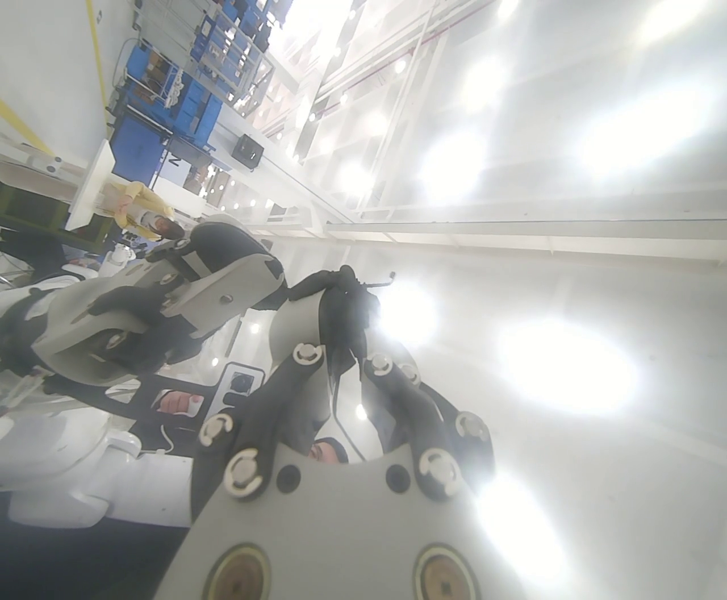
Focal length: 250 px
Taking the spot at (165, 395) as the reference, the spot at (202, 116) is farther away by 4.43m.
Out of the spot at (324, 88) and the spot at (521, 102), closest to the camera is the spot at (521, 102).
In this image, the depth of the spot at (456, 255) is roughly 4.08m.
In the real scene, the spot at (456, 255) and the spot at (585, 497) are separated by 3.12m, point to point.
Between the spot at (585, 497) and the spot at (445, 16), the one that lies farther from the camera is the spot at (445, 16).
